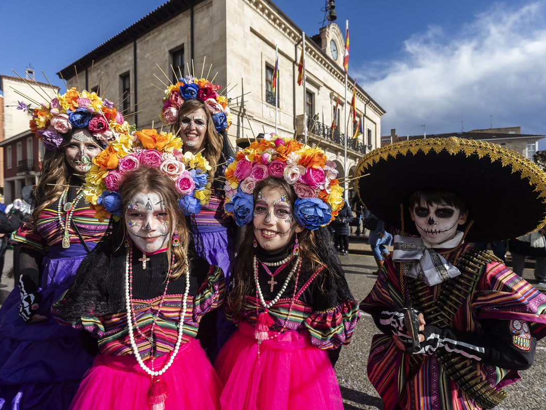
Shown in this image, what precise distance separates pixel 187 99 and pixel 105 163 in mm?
1409

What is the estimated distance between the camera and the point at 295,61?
16407 mm

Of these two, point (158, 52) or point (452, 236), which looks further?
point (158, 52)

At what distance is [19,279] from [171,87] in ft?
7.08

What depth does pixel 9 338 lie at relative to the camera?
204cm

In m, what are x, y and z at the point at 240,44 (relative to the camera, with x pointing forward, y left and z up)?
(12.39, 1.38, 6.74)

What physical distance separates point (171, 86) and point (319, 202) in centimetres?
224

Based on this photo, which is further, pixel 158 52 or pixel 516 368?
pixel 158 52

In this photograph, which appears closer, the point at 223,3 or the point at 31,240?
the point at 31,240

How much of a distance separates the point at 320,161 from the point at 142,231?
1150mm

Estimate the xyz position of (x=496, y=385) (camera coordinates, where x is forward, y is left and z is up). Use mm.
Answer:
(1467, -1130, -909)

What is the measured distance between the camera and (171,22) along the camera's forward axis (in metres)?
14.0

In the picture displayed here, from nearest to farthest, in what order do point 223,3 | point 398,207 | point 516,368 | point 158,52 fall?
point 516,368 → point 398,207 → point 223,3 → point 158,52

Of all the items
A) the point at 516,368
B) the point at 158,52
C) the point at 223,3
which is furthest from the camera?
the point at 158,52

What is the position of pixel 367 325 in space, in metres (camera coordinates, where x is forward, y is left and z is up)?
(4.01, -1.30, -1.66)

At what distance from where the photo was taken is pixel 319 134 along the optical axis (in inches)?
751

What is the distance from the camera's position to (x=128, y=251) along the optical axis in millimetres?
1825

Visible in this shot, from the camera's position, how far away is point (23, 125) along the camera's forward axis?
37.0m

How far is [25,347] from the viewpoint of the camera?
77.9 inches

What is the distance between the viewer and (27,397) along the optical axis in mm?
1899

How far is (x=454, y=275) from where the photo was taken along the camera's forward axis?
1.55m

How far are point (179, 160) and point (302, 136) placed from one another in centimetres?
1484

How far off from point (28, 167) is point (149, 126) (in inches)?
736
